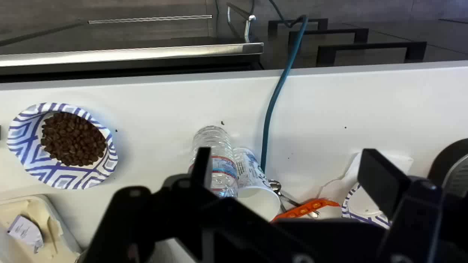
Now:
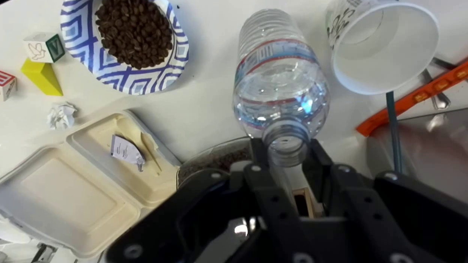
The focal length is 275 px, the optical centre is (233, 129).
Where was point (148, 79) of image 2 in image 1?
[73, 177]
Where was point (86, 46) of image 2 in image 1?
[26, 143]
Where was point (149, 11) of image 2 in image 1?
[91, 130]
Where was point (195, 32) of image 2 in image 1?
[125, 148]
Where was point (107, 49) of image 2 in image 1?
[44, 146]
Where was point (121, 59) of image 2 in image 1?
[54, 156]
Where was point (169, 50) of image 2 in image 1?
[99, 157]
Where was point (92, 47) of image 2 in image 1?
[30, 143]
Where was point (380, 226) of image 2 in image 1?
on the gripper
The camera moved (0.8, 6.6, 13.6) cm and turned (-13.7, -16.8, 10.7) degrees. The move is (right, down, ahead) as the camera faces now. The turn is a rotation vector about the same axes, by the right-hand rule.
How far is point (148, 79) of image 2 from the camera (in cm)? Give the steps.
Same point in image 1: (73, 177)
Lens distortion: small
Without the rotation = (73, 177) rotated by (13.7, 16.8, -10.7) degrees = (174, 127)
Disparity in y = 127 - 79 = 48 px
Pixels from centre = 127 - 129 = -2 px
Depth = (focal length × move down - pixels from centre × move ahead) / disparity = (275 × 6.6 - (-2) × 13.6) / 48 = (1815 - (-27.2)) / 48 = 1842.2 / 48 = 38.4 cm
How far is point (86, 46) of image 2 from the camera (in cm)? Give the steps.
Same point in image 1: (26, 143)
Lens distortion: small
Without the rotation = (26, 143) rotated by (13.7, 16.8, -10.7) degrees = (131, 106)
Disparity in y = 106 - 46 = 60 px
Pixels from centre = 106 - 129 = -23 px
Depth = (focal length × move down - pixels from centre × move ahead) / disparity = (275 × 6.6 - (-23) × 13.6) / 60 = (1815 - (-312.8)) / 60 = 2127.8 / 60 = 35.5 cm
